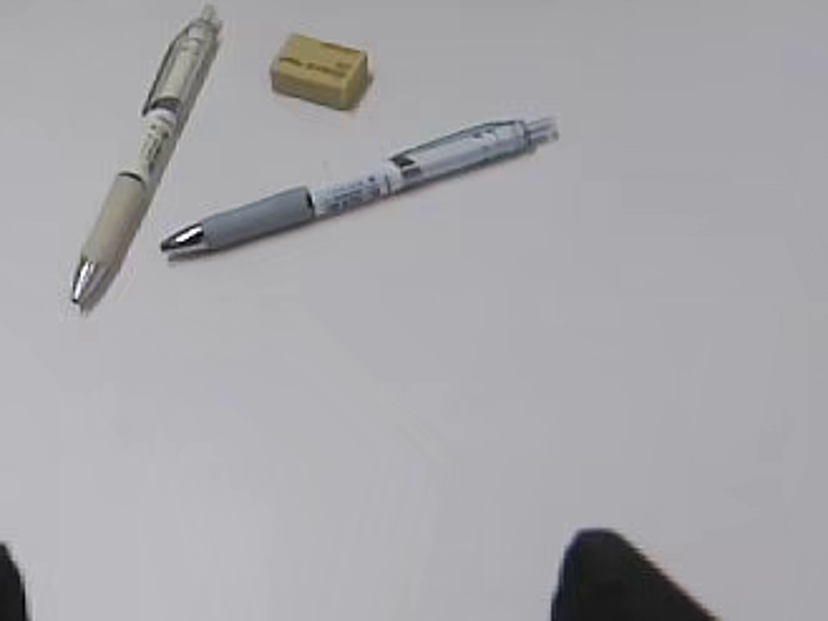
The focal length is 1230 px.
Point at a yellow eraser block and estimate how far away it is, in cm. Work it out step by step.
Position in the image: (325, 71)
Endpoints: (276, 60), (366, 84)
Size in the image = √((366 − 276)² + (84 − 60)²) = 93 px
Real size ≈ 3.4 cm
Distance = focal length × real size ÷ size in the image = 1230 × 3.4 ÷ 93 = 45.0 cm
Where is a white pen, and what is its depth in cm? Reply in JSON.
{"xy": [190, 56], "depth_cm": 46.5}
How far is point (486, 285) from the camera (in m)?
0.403
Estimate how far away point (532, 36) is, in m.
0.464
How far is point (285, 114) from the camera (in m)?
0.453
